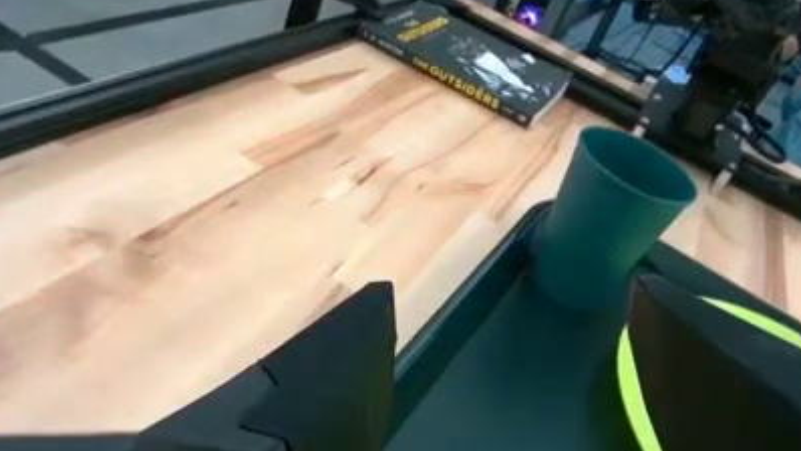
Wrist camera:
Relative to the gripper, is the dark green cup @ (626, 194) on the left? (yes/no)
no
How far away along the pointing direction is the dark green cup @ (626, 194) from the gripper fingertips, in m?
about 0.261 m
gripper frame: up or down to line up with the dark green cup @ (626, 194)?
down
